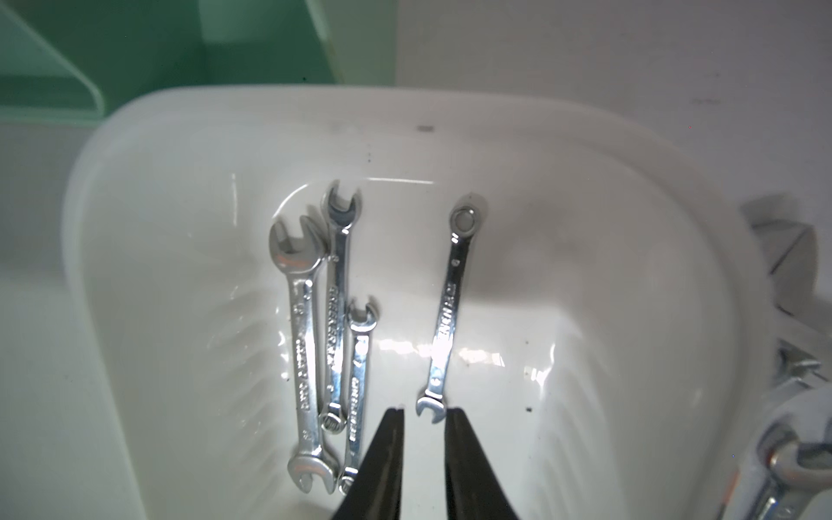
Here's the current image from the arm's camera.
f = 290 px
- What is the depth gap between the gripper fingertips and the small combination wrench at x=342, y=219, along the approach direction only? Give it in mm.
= 55
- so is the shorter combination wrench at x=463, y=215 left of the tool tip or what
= no
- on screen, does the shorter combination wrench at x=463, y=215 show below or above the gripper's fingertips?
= above
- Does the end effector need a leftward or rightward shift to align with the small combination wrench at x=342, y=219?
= left
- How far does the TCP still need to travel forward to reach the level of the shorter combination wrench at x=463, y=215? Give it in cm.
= 5.0
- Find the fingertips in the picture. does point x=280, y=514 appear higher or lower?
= lower
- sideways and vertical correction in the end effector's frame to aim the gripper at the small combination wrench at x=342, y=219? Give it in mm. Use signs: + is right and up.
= (-33, 46)
